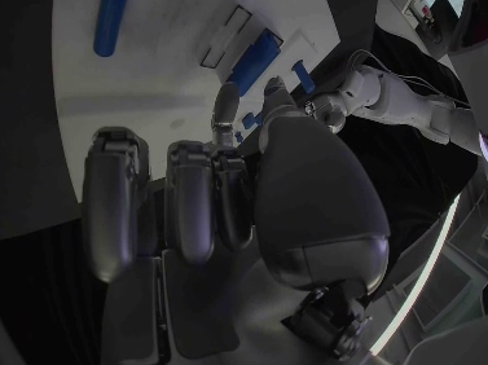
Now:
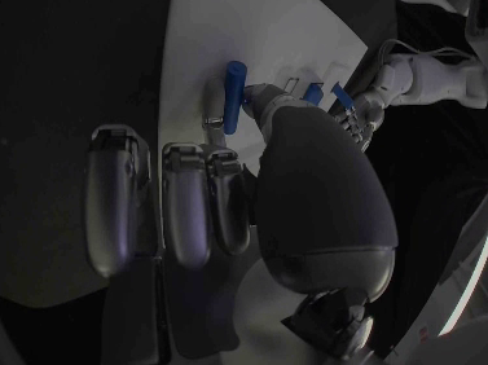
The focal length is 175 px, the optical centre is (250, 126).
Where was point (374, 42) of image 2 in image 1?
[348, 37]
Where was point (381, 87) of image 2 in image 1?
[346, 92]
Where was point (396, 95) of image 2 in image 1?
[360, 105]
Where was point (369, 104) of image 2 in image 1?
[331, 107]
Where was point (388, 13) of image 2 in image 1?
[369, 16]
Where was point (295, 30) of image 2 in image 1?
out of view
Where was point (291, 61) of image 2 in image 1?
out of view
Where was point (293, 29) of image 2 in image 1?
out of view
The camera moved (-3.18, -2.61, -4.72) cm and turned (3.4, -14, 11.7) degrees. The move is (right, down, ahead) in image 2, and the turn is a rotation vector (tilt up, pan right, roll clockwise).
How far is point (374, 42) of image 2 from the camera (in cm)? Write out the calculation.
In image 1: (348, 37)
Lens distortion: too large to triangulate
Estimated depth ≈ 34.6 cm
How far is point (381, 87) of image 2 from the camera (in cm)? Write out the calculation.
In image 1: (346, 92)
Lens distortion: too large to triangulate
Estimated depth ≈ 38.0 cm
